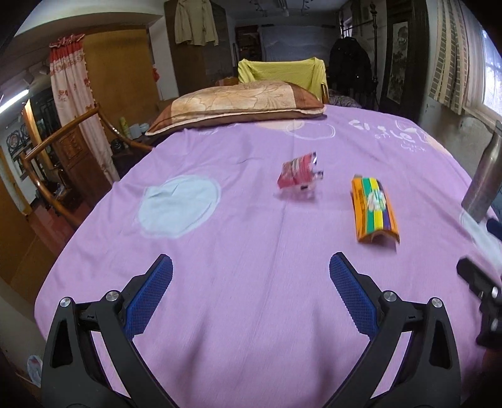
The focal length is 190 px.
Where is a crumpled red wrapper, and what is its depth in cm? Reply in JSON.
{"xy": [298, 174], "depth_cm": 25.7}
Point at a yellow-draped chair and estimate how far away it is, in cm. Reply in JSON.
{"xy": [282, 73], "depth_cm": 104.0}
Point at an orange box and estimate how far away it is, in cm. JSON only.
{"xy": [375, 210], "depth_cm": 21.0}
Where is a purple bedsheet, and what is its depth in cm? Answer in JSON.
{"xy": [238, 219], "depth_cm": 26.3}
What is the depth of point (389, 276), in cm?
17.0
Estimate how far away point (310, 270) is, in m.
0.196
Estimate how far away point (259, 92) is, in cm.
55.7
